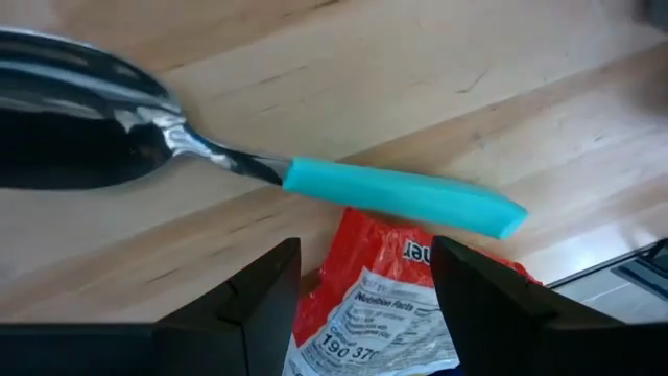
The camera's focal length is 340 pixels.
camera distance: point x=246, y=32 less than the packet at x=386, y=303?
Yes

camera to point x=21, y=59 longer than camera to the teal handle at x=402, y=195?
No

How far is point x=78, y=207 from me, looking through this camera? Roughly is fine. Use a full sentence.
In this image, the depth of point x=78, y=207 is roughly 9 centimeters.

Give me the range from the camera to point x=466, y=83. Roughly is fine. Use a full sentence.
From the lens, point x=466, y=83 is about 10 centimeters away.

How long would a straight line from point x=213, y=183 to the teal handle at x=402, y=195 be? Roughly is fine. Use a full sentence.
The distance from point x=213, y=183 to the teal handle at x=402, y=195 is 6 centimeters.

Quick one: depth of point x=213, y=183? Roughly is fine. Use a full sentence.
The depth of point x=213, y=183 is 10 centimeters.

